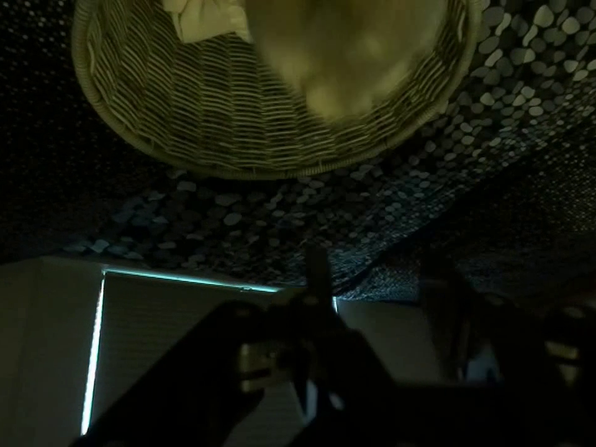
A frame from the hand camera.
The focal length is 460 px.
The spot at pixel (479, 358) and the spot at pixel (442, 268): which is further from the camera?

the spot at pixel (442, 268)

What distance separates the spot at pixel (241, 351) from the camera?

approx. 11.0 cm

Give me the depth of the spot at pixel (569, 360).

approx. 11.7 cm

